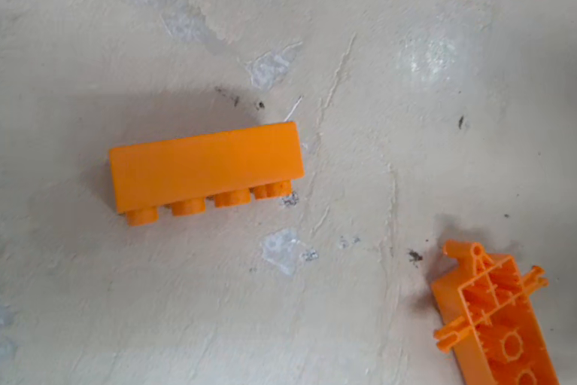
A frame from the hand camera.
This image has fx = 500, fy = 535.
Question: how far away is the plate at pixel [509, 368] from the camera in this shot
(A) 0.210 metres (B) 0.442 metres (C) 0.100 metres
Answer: A

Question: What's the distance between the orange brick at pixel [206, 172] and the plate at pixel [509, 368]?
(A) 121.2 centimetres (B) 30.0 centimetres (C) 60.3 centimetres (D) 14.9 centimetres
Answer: D

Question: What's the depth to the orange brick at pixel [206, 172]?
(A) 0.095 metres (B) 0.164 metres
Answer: B

